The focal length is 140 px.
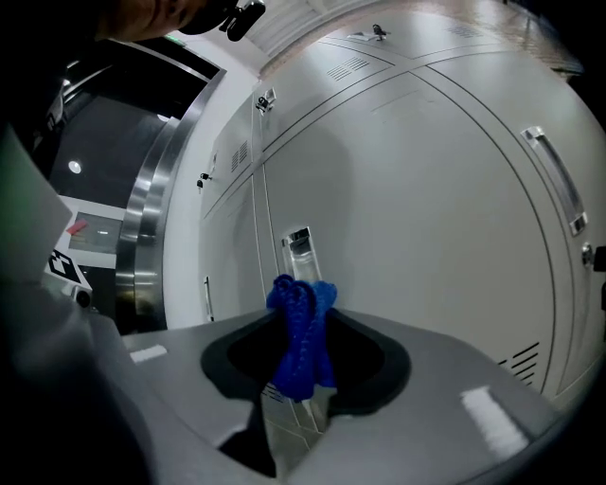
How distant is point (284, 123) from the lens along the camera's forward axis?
215mm

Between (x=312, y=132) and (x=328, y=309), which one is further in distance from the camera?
(x=312, y=132)

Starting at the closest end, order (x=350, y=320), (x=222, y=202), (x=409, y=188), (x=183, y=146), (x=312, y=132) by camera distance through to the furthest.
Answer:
(x=350, y=320) < (x=409, y=188) < (x=312, y=132) < (x=222, y=202) < (x=183, y=146)

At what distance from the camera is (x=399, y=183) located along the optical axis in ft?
0.349

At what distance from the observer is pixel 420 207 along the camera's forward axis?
0.095 m

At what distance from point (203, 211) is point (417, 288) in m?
0.540

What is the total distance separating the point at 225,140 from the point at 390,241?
1.908 feet

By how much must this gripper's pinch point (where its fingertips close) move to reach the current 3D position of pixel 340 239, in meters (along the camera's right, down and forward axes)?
(0.041, -0.054, 0.026)

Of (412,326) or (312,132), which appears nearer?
(412,326)

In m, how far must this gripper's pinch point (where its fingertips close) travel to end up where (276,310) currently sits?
0.017

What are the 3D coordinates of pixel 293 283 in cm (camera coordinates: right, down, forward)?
(-0.8, 3.1, 10.1)

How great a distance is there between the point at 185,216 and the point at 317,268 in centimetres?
52.3

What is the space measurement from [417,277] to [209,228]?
1.391 feet

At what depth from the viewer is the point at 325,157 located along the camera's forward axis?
15.4 centimetres

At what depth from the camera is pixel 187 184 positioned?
448 millimetres

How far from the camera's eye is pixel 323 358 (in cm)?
8.1

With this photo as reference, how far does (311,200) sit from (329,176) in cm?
3.2

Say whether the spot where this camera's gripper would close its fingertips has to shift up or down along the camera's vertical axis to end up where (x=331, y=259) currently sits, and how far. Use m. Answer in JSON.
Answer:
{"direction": "up", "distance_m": 0.035}

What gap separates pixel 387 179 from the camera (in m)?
0.112

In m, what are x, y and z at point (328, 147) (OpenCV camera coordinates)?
(0.029, -0.112, 0.154)

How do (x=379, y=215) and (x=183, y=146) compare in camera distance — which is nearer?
(x=379, y=215)

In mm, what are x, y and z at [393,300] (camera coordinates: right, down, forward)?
(72, 48, 99)

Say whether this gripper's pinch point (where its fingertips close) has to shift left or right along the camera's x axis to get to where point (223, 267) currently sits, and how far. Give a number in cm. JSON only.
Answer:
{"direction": "left", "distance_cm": 15.3}

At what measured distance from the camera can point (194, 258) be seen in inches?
15.67

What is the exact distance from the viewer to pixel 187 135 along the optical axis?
47.0 cm

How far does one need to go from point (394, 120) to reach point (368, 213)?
10.9 centimetres

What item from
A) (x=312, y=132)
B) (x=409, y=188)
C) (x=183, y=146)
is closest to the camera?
(x=409, y=188)
